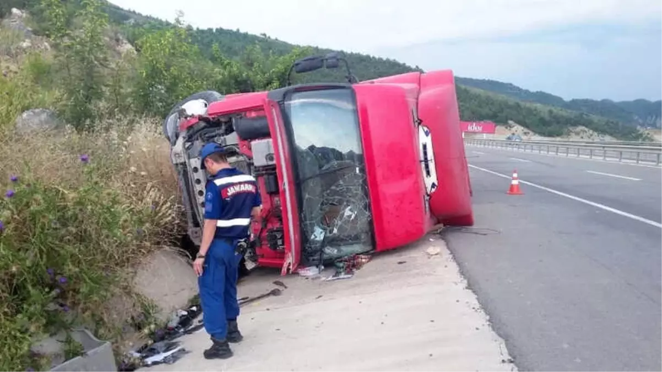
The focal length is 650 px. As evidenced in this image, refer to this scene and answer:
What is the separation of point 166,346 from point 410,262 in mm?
2920

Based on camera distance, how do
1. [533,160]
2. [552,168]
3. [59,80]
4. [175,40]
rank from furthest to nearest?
1. [533,160]
2. [552,168]
3. [175,40]
4. [59,80]

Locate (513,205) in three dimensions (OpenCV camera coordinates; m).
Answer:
(3.24, 0.34, 11.49)

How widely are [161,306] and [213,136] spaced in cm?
198

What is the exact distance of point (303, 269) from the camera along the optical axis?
709 cm

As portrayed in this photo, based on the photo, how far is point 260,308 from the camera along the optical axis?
6.20 meters

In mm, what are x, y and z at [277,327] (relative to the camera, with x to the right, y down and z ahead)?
(-448, 1193, 5465)

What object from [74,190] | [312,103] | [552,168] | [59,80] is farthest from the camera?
[552,168]

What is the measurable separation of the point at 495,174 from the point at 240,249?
50.9ft

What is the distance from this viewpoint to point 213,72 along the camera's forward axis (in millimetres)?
18781

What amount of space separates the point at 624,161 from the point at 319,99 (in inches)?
836

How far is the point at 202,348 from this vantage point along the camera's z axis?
5.18 m

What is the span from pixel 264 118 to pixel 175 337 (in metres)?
2.41

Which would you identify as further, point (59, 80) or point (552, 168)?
point (552, 168)

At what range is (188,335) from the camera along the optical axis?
5.71 metres

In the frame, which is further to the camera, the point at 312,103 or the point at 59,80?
the point at 59,80

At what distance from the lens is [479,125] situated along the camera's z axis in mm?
50219

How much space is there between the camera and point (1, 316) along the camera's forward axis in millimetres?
3996

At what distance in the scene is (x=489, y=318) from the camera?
495cm

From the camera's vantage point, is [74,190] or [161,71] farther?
[161,71]

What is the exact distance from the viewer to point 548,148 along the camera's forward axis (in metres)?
37.3

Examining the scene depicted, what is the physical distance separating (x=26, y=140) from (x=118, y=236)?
91.7 inches

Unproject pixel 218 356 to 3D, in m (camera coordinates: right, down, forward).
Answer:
(-0.84, 1.27, 4.85)
